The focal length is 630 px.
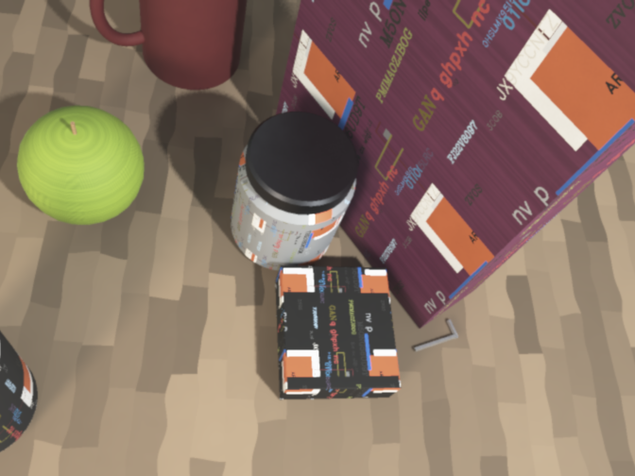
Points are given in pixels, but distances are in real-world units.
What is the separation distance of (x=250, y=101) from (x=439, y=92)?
233mm

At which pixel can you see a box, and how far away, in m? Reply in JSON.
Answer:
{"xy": [334, 333], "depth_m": 0.410}

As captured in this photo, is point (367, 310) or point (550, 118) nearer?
point (550, 118)

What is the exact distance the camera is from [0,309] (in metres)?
0.40

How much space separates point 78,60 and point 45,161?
15.6 centimetres

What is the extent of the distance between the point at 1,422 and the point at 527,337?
1.158ft

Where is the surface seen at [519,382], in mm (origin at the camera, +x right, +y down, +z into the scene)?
(144, 104, 451)

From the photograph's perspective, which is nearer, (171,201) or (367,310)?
(367,310)

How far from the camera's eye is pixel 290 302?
414mm

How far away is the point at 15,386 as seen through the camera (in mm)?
329

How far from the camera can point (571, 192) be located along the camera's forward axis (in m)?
0.31

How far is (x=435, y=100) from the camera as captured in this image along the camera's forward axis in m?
0.33

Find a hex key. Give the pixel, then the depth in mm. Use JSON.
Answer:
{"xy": [439, 340], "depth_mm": 451}

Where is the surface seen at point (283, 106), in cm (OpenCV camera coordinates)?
(-2.5, -9.8, 46.4)

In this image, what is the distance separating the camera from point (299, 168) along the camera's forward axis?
38.1cm

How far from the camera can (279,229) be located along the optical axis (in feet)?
1.29

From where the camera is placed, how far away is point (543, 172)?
0.29 m

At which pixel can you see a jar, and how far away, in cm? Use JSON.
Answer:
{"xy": [292, 189], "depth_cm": 37.3}

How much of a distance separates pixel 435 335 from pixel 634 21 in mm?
276
